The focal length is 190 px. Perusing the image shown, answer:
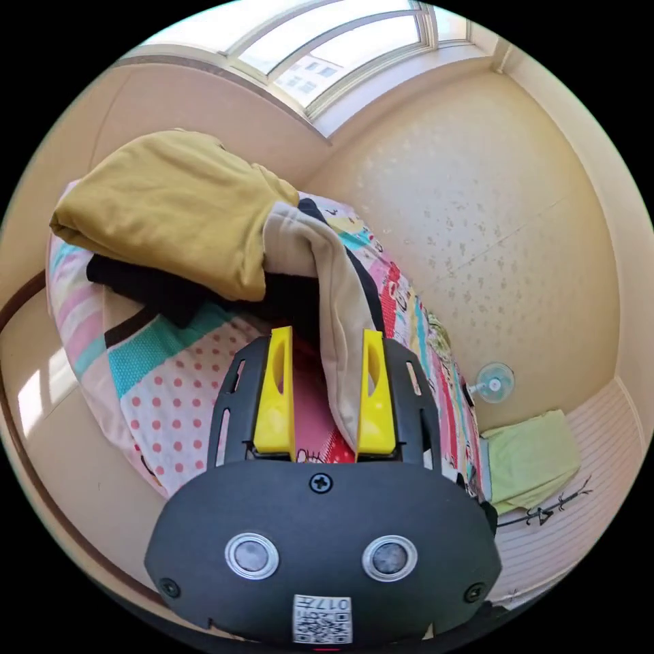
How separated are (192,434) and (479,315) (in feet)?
6.759

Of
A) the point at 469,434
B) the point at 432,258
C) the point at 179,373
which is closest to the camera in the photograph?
the point at 179,373

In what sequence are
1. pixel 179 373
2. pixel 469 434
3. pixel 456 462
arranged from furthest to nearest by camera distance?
pixel 469 434, pixel 456 462, pixel 179 373

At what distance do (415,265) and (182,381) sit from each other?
5.856 ft

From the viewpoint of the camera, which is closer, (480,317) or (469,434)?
(469,434)

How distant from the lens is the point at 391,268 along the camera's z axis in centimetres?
136.1

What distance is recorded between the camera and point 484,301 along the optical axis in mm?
1406

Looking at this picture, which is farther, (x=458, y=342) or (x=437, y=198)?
(x=458, y=342)

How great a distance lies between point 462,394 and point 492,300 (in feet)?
2.938

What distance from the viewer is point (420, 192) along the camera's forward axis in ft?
4.096

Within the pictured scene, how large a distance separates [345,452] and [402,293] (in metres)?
1.132

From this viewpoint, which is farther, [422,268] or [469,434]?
[422,268]

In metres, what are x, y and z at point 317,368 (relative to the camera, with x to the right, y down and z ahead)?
(-0.024, 0.067, 0.378)

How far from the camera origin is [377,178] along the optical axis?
52.87 inches

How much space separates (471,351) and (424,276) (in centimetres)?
92.0

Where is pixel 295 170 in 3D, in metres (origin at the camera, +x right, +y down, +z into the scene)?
(-0.324, -1.571, 1.438)

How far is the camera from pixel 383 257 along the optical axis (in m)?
1.364

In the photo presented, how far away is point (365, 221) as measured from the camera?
1558mm

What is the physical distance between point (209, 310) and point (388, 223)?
5.530 feet

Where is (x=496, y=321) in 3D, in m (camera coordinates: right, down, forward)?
(1.601, -0.118, 1.415)

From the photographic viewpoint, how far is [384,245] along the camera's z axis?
158.5cm

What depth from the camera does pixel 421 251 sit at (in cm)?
147.6

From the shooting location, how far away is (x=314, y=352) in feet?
1.256
